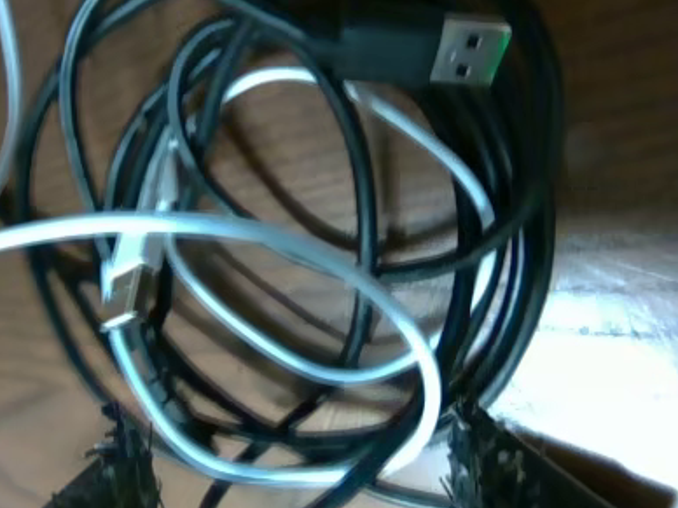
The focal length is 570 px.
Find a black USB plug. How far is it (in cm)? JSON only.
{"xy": [415, 48], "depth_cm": 10.2}
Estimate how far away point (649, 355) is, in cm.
11.6
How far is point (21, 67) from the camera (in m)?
0.18
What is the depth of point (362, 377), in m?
0.15
